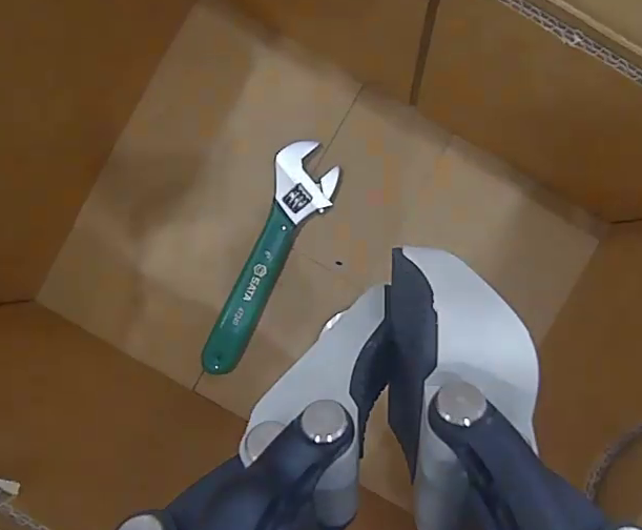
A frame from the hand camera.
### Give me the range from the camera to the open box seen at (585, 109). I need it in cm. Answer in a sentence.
The camera sees the open box seen at (585, 109) at a depth of 18.7 cm.

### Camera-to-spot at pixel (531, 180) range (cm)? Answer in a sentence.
The distance between the lens and the spot at pixel (531, 180) is 30.1 cm.

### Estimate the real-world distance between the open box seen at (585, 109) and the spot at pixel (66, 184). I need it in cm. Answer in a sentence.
The spot at pixel (66, 184) lies at a distance from the open box seen at (585, 109) of about 28.0 cm.

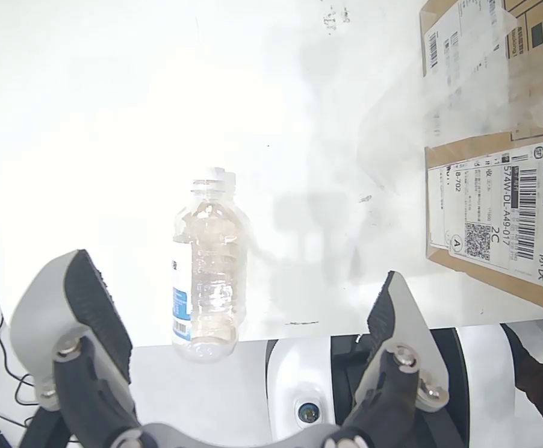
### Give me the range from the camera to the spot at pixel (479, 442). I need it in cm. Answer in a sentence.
The camera sees the spot at pixel (479, 442) at a depth of 62.7 cm.

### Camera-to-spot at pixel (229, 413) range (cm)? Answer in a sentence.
The distance between the lens and the spot at pixel (229, 413) is 97.8 cm.

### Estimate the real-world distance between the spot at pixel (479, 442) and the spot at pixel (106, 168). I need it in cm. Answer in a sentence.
The spot at pixel (106, 168) lies at a distance from the spot at pixel (479, 442) of about 93.5 cm.

